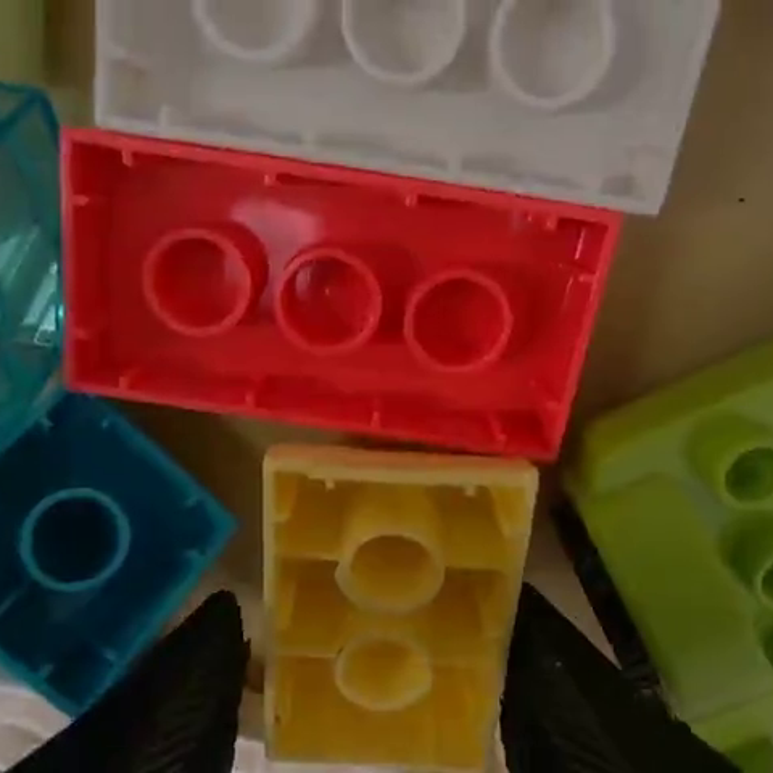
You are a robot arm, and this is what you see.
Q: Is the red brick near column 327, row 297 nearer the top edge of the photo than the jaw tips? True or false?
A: True.
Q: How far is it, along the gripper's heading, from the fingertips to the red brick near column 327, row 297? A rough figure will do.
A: 1 cm.
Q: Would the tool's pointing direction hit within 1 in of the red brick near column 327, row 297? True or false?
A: False.
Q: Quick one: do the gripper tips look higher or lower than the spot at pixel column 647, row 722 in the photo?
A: Higher.
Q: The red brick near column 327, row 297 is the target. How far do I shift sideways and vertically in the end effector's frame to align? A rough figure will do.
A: Left 1 cm; up 5 cm.
